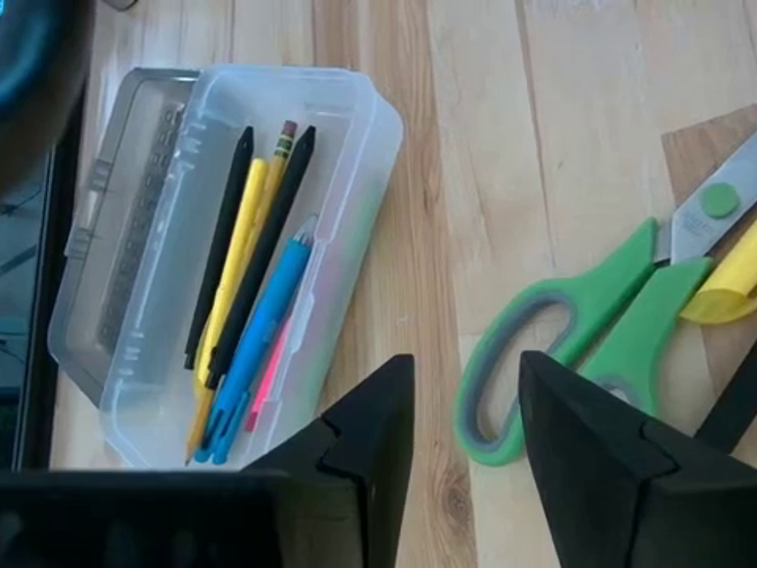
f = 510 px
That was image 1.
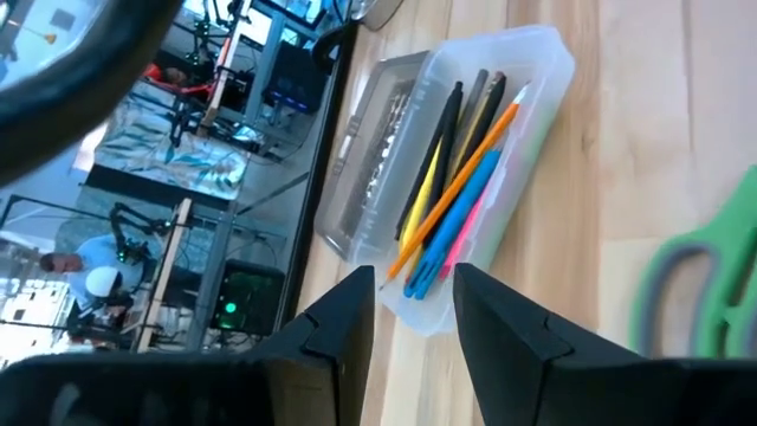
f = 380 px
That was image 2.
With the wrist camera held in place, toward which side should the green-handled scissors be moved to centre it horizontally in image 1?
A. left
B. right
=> A.
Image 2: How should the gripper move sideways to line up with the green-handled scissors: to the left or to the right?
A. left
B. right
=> B.
